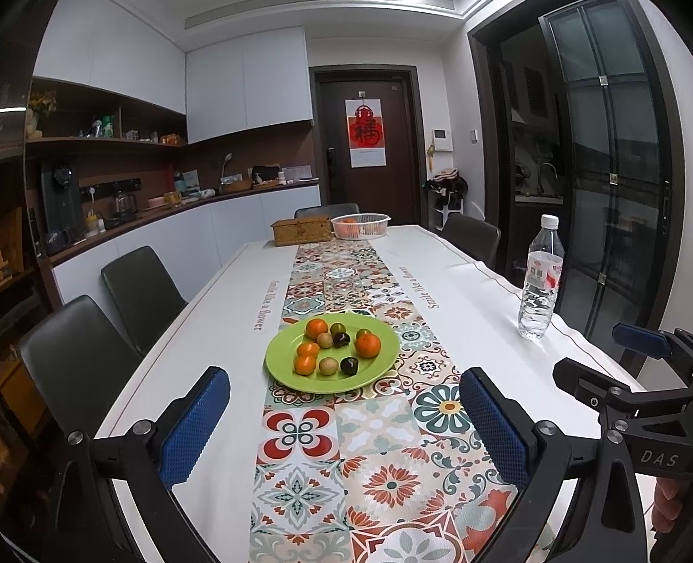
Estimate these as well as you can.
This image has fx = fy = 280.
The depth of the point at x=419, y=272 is 78 cm.
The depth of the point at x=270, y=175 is 215 cm.
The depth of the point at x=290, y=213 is 210 cm.
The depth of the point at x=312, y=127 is 211 cm.
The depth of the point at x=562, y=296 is 130 cm.
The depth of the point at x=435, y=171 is 235 cm.
